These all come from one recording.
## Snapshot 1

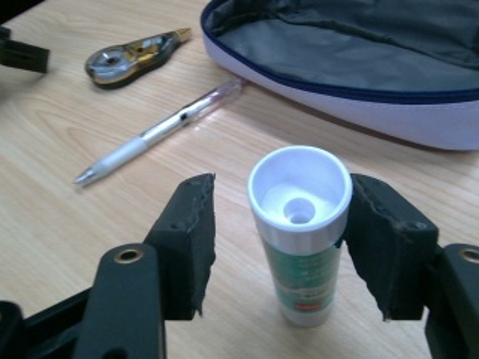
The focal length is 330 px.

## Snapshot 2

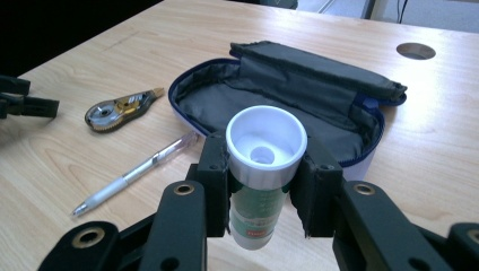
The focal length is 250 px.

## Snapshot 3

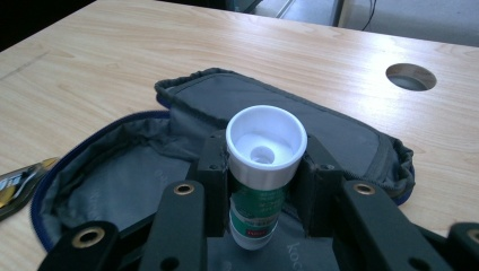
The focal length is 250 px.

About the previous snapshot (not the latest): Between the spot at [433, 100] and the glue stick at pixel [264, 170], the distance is 30.9 centimeters.
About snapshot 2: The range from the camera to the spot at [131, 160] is 26.4 centimeters.
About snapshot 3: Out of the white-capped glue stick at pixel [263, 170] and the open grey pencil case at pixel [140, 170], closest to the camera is the white-capped glue stick.
